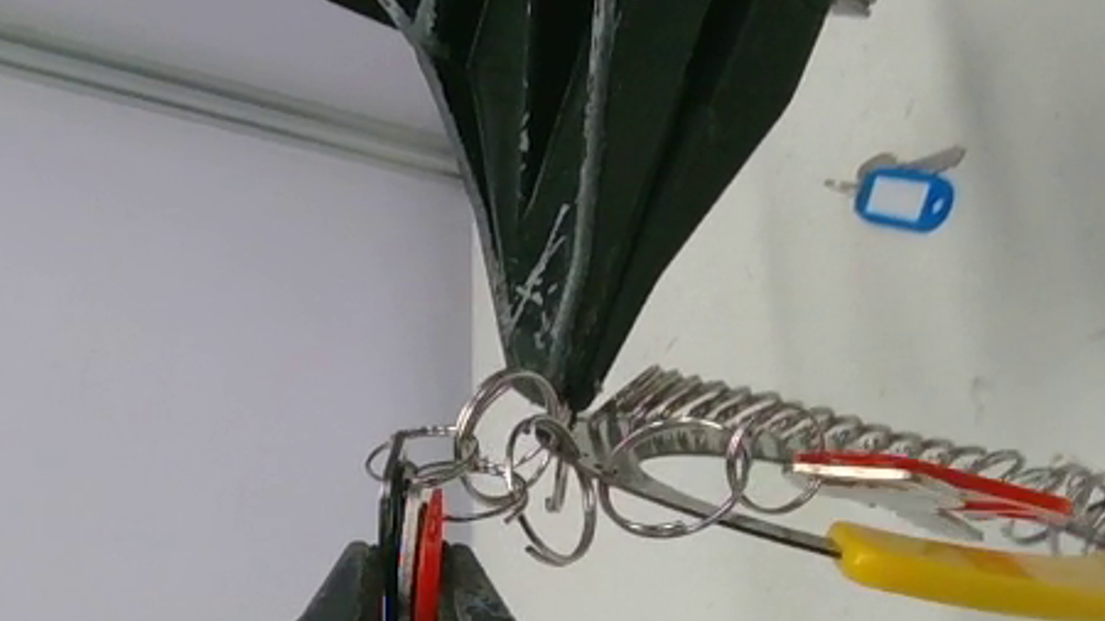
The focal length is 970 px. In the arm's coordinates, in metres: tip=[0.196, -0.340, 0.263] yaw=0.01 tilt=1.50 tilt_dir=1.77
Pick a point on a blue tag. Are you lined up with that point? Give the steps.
Blue tag: at (912, 200)
Where the gripper would land if lowered straight down: right of the image
Offset right in the image ~ -0.073 m
Offset up in the image ~ 0.214 m
Image right, in the arm's axes = (cos(yaw), sin(yaw)) = (cos(0.01), sin(0.01)) = (1.000, 0.010)
Image up, in the arm's axes = (-sin(yaw), cos(yaw)) = (-0.010, 1.000)
Move = offset right * image right + offset up * image up = -0.073 * (1.000, 0.010) + 0.214 * (-0.010, 1.000) = (-0.075, 0.213) m
Target = tip + move = (0.196, -0.340) + (-0.075, 0.213) = (0.121, -0.127) m
Length of the move = sqrt((-0.075)**2 + 0.213**2) = 0.226 m
Lined up (within 0.02 m)? 0.226 >= 0.02, so no
